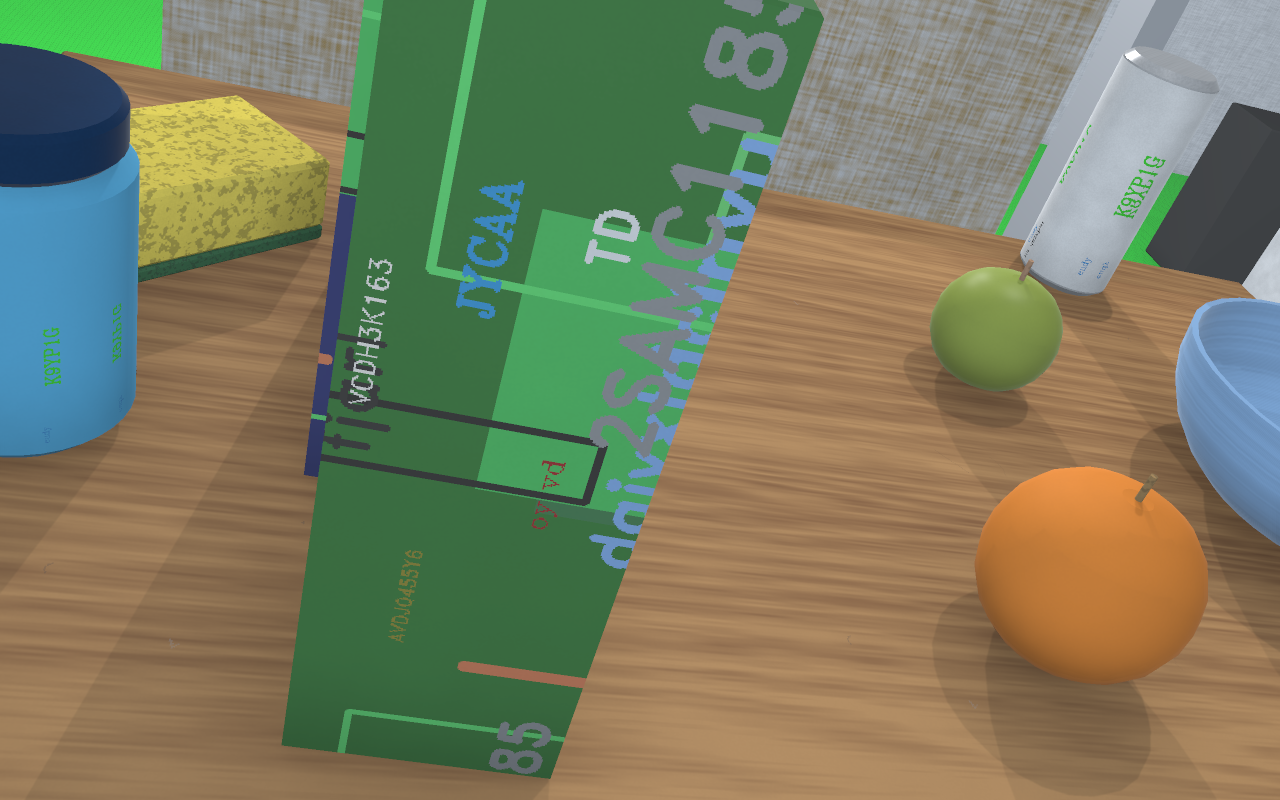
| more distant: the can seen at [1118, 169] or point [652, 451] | can seen at [1118, 169] |
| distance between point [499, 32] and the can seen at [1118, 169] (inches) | 20.5 |
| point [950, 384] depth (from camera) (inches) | 21.2 |
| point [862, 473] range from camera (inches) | 18.1 |
